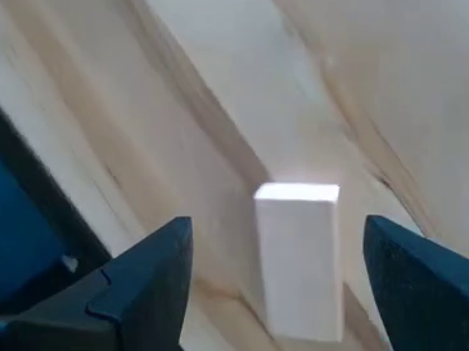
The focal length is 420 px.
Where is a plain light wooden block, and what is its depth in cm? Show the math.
Position in the image: (293, 205)
Edge pixels: (261, 264), (339, 260)
Apparent span = √((339 − 261)² + (264 − 260)²) = 78 px
Actual span ≈ 3.1 cm
Distance = focal length × actual span / apparent span = 420 × 3.1 / 78 = 16.7 cm
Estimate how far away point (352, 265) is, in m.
0.163
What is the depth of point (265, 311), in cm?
18.3
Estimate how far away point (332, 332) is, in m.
0.171
